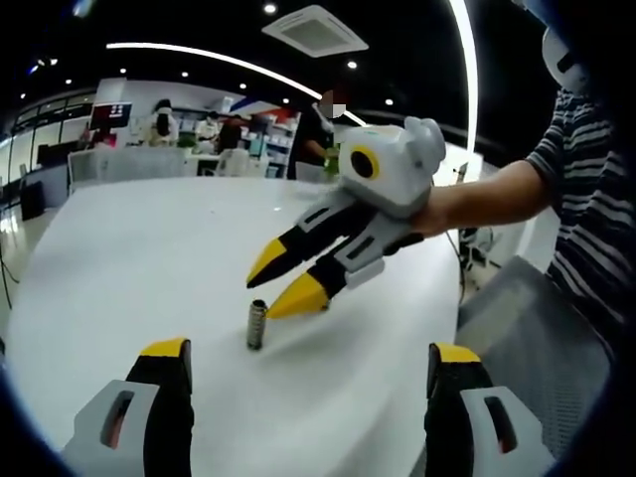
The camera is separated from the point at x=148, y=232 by 32.7 cm.
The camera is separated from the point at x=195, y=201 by 57.5 cm.
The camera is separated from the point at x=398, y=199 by 14.6 cm.
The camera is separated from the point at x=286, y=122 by 458.0 cm.
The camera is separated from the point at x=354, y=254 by 16.1 cm.
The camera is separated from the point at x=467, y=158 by 340.6 cm.
